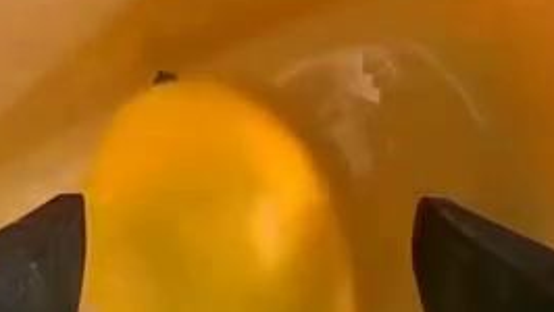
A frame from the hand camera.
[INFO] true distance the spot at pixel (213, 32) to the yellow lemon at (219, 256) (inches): 2
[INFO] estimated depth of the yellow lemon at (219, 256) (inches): 5
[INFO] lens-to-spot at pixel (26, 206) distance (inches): 6
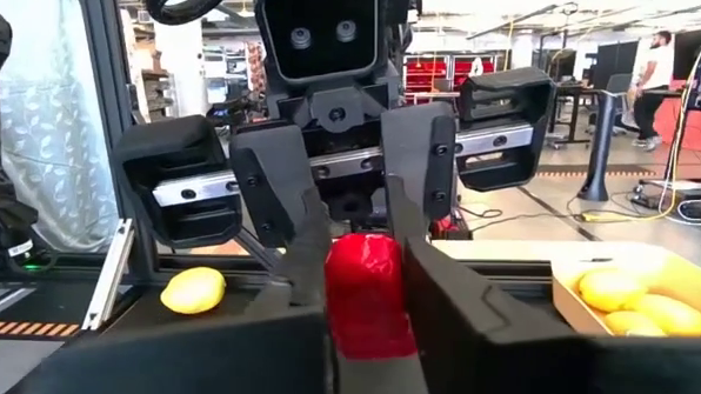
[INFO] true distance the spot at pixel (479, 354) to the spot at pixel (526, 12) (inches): 198
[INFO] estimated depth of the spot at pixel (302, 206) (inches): 6
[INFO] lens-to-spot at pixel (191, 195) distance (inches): 6
